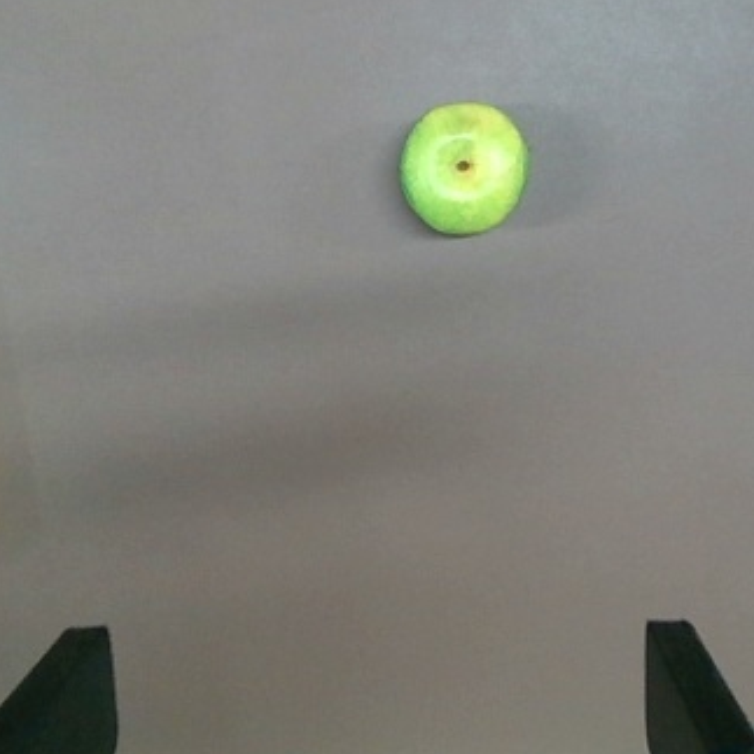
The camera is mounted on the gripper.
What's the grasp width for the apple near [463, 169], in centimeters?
I'd say 7.5 cm.
